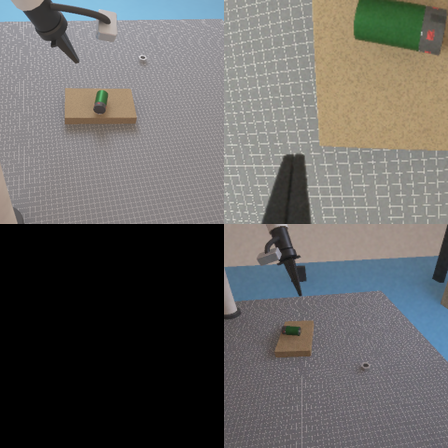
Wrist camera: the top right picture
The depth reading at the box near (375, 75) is 0.25m.
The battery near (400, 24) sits 0.21m from the camera.
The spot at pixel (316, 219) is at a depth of 0.33m.
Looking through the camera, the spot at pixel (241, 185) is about 0.35m away.
